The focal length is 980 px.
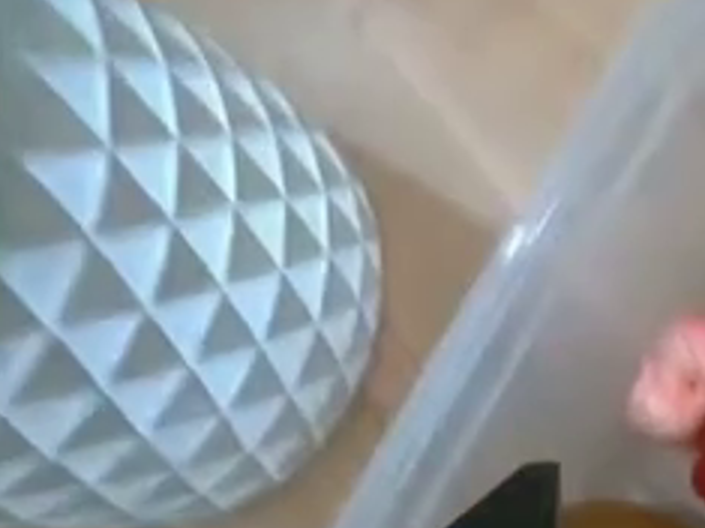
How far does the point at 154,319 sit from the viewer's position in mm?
202

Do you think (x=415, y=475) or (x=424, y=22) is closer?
(x=415, y=475)

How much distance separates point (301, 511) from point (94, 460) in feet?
0.255

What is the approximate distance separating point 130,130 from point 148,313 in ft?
0.112

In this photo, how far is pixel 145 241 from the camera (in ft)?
0.643

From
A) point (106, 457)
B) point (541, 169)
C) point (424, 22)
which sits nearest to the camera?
point (106, 457)

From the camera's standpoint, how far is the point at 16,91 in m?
0.177

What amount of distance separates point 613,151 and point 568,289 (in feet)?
0.228

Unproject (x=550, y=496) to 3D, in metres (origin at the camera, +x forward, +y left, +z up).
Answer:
(0.096, -0.020, -0.023)

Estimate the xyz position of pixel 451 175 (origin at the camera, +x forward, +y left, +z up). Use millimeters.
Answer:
(275, -28, 25)

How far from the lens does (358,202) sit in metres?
0.272

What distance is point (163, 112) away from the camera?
0.670ft

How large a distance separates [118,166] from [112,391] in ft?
0.142

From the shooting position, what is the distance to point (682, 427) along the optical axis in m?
0.200

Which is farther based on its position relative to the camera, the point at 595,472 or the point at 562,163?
the point at 595,472

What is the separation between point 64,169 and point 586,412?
0.426 feet

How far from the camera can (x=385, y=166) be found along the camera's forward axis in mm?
287

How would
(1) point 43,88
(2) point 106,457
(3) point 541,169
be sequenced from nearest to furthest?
(1) point 43,88, (2) point 106,457, (3) point 541,169

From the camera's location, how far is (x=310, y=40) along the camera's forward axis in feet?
1.022

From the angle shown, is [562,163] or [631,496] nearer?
[562,163]

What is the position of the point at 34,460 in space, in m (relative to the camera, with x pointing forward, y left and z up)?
(0.202, 0.058, -0.038)

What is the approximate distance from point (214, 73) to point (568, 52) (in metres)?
0.095

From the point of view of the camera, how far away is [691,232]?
234 millimetres
